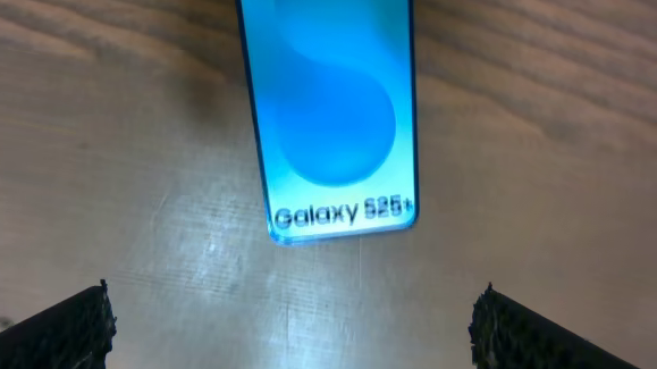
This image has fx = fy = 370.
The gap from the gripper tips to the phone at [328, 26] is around 4.7 inches.
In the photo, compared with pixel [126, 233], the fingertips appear lower.
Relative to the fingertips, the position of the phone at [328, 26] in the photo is higher.
